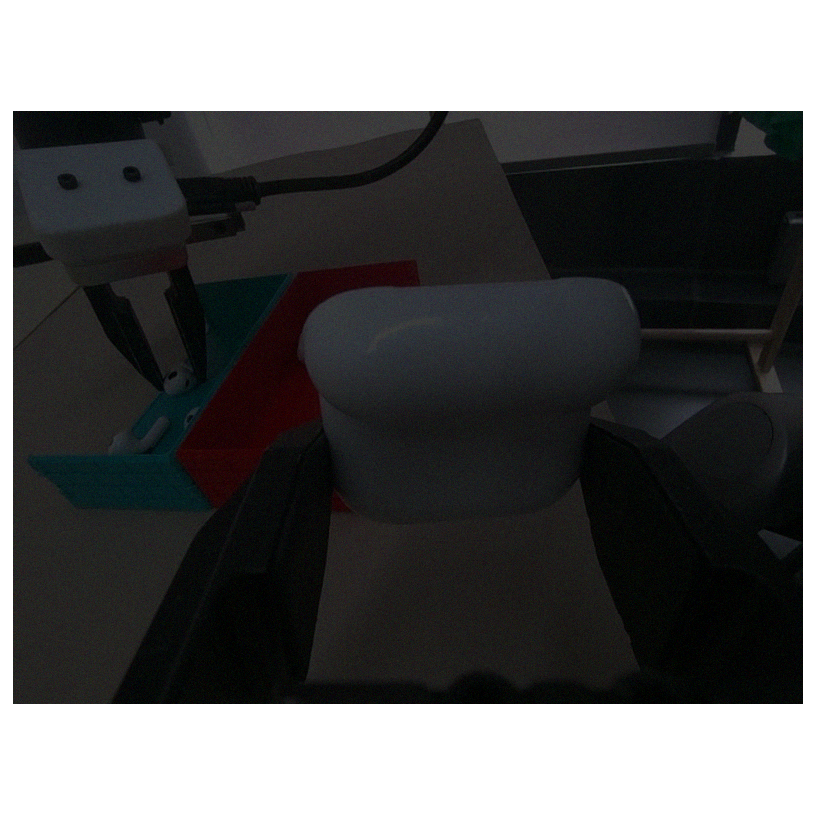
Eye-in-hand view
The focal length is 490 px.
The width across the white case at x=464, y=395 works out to 4.7 centimeters.
